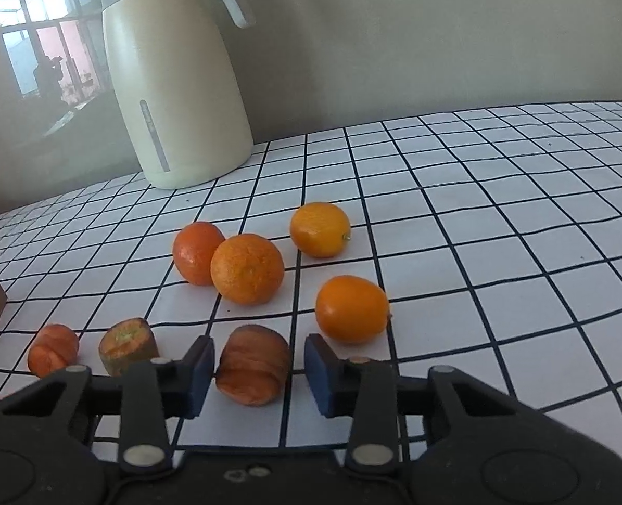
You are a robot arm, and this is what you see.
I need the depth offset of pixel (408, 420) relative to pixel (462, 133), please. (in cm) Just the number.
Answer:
-24.7
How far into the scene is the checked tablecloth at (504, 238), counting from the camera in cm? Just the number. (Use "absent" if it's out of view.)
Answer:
22.3
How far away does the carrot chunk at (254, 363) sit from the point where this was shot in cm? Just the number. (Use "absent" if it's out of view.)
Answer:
13.3
